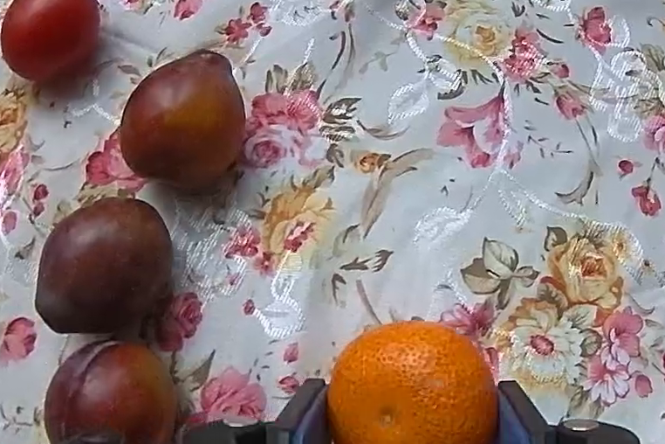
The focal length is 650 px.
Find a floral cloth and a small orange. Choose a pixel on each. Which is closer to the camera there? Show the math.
Floral cloth: at (597, 82), depth ≈ 21.1 cm
Small orange: at (412, 394), depth ≈ 11.9 cm
Comparison: 11.9 < 21.1
Closer to the camera: small orange
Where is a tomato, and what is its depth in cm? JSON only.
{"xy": [53, 19], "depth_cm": 16.9}
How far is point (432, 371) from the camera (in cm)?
12.1
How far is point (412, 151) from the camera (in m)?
0.19
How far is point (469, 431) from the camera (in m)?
0.12
